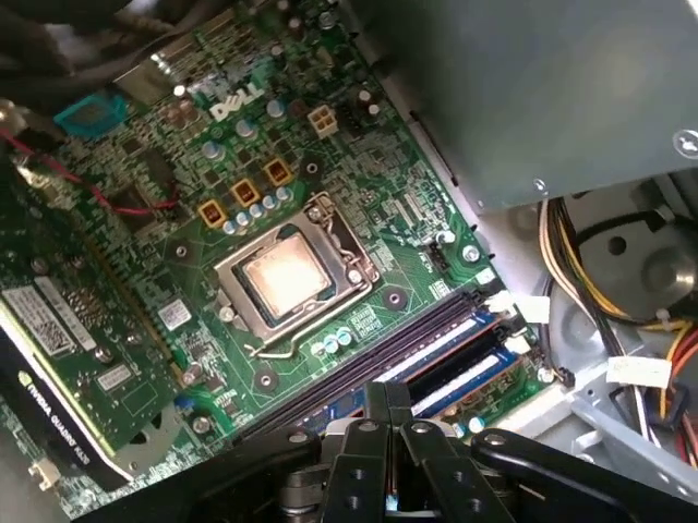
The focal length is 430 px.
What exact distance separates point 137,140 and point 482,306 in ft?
0.599

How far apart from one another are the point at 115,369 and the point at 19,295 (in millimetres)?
42

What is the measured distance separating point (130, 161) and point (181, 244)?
0.047m

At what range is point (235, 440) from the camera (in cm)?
21.0

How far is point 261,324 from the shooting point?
206 mm

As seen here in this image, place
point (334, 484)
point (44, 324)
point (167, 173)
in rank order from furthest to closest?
point (167, 173)
point (44, 324)
point (334, 484)

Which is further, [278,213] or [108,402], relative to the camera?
[278,213]

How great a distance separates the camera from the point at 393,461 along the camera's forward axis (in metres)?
0.121

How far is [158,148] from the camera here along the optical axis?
0.677ft

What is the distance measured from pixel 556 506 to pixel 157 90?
0.222m

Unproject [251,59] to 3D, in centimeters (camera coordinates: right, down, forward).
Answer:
(-4.7, -9.9, 20.6)

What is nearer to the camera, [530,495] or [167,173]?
[530,495]

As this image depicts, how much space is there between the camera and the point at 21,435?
0.689 feet

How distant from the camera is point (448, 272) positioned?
0.213 m

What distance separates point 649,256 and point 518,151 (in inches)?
5.28

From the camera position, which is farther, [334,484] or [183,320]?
[183,320]

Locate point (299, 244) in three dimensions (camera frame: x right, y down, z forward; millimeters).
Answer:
(-24, -10, 205)

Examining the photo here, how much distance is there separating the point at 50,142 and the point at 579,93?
217mm

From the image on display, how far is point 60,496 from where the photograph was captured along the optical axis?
21.2 centimetres

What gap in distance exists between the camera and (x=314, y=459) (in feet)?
0.349

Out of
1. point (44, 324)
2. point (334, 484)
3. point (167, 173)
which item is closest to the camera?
point (334, 484)

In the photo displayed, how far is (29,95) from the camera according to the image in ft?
0.460

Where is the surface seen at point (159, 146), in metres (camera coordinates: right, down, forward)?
(-0.092, -0.058, 0.207)
